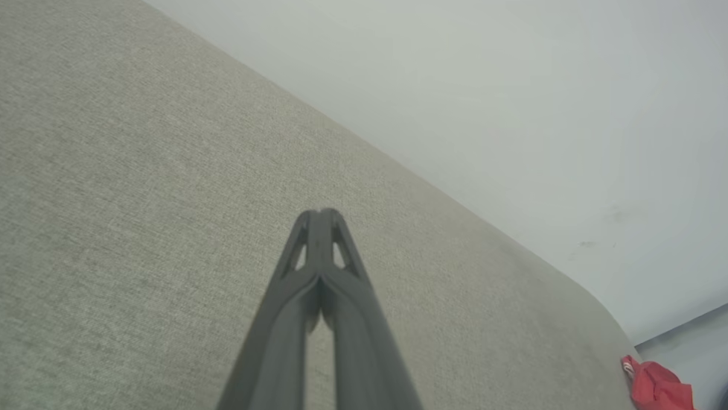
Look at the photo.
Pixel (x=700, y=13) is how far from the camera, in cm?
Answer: Its depth is about 57.4 centimeters.
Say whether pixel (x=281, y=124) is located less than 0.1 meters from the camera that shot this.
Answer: nope
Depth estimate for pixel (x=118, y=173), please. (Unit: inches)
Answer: It's 7.9 inches away.
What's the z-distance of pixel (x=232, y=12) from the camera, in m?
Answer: Estimated at 0.541 meters.
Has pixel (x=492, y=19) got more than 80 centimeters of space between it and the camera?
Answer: nope
